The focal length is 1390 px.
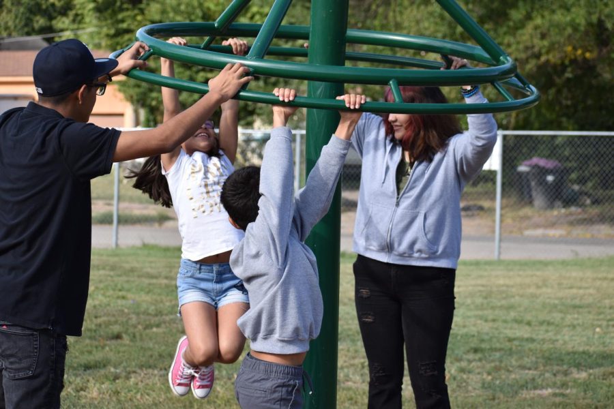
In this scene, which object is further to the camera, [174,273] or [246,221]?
[174,273]

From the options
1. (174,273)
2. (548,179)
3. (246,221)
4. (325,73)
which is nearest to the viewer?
(325,73)

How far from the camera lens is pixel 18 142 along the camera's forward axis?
14.9 ft

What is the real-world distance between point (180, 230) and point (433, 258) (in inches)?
49.8

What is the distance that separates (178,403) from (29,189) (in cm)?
353

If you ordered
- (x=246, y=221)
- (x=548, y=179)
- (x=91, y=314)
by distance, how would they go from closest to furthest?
(x=246, y=221)
(x=91, y=314)
(x=548, y=179)

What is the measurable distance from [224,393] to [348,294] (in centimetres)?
660

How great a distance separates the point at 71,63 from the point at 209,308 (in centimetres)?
204

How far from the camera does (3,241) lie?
4.55 m

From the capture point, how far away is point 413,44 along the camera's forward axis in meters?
5.64

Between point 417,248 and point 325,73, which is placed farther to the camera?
point 417,248

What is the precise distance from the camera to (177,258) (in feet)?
60.4

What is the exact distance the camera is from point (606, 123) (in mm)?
29504

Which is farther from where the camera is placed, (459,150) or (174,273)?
(174,273)

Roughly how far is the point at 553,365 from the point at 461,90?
15.1 feet

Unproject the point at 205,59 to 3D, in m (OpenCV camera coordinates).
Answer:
(-0.31, -0.44, 4.22)

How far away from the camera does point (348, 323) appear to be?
39.5 ft

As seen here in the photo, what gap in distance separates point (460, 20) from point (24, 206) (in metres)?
1.57

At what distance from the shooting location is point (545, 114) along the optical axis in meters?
29.4

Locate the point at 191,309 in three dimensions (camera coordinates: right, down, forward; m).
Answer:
(-0.52, 0.47, 6.27)

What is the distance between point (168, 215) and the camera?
24921 mm

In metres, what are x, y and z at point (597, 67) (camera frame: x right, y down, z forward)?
(5.46, -2.57, 26.03)

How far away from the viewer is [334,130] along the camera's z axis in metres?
5.04
